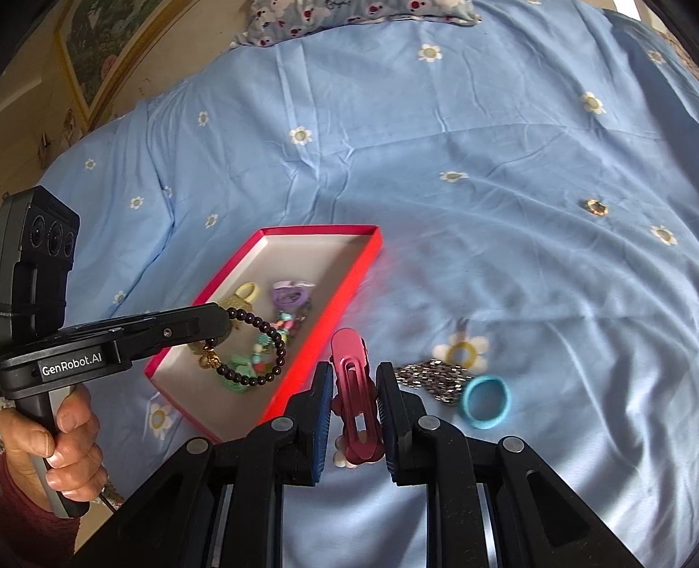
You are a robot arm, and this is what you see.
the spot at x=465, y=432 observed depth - 15.2 cm
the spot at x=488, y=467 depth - 6.0 cm
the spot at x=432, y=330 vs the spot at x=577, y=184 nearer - the spot at x=432, y=330
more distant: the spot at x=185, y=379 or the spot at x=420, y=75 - the spot at x=420, y=75
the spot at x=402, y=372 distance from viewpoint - 20.7 cm
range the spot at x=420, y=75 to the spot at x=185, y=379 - 63.7 cm
